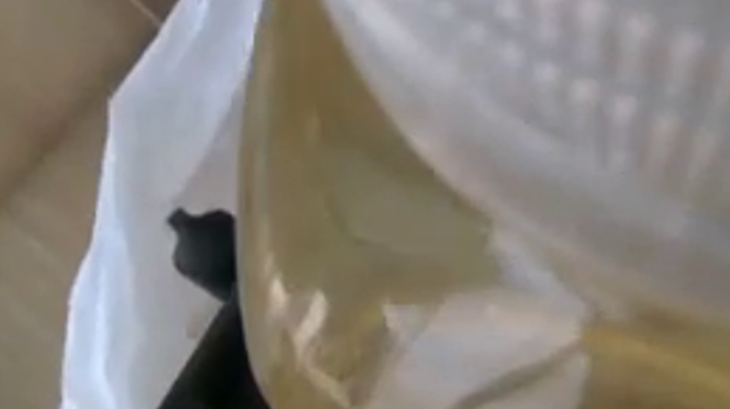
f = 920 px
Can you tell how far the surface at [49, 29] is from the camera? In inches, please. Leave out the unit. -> 30.1
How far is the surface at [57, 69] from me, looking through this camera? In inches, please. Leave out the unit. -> 30.6
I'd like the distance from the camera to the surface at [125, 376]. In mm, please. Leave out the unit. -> 422
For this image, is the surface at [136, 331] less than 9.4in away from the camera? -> No
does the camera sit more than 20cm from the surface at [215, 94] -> Yes
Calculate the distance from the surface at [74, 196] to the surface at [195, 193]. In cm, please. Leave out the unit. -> 28.7
